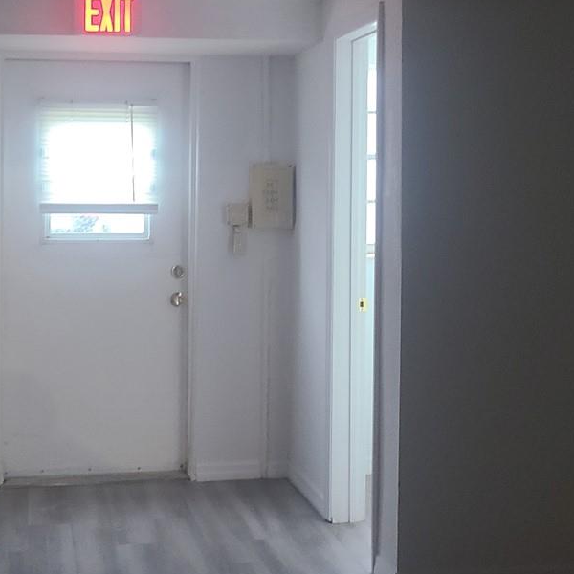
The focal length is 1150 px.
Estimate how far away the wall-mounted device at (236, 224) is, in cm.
563.3
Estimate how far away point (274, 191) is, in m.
5.611
